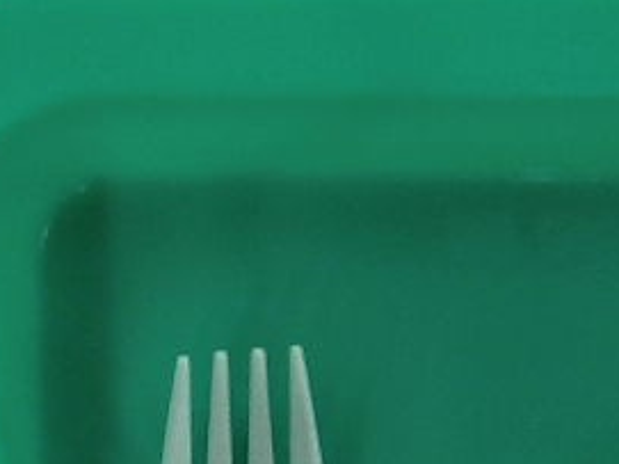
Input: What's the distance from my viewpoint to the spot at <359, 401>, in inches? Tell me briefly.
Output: The spot at <359, 401> has a depth from the camera of 6.3 inches.
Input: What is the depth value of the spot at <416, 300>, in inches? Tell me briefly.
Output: Looking through the camera, the spot at <416, 300> is about 6.3 inches away.
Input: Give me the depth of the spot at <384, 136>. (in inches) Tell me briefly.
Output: Along the camera's viewing axis, the spot at <384, 136> is 5.8 inches out.
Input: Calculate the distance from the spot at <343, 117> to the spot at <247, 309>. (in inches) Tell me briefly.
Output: The Euclidean distance from the spot at <343, 117> to the spot at <247, 309> measures 1.4 inches.
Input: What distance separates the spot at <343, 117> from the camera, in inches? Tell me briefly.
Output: In camera coordinates, the spot at <343, 117> has a depth of 5.4 inches.
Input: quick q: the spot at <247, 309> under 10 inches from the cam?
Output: Yes.
